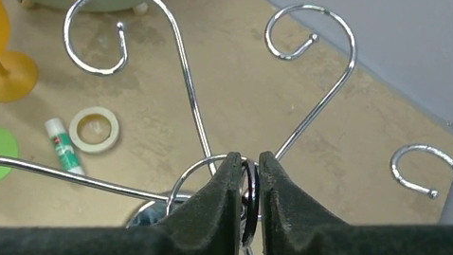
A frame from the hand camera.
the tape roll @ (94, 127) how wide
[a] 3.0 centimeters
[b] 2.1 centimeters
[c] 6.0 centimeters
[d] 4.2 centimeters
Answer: [c]
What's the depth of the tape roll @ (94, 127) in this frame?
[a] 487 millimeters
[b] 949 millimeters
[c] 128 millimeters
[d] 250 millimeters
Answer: [a]
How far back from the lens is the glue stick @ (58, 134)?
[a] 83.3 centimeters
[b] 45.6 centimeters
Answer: [b]
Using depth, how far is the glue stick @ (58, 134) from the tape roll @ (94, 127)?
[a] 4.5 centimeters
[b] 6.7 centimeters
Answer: [a]
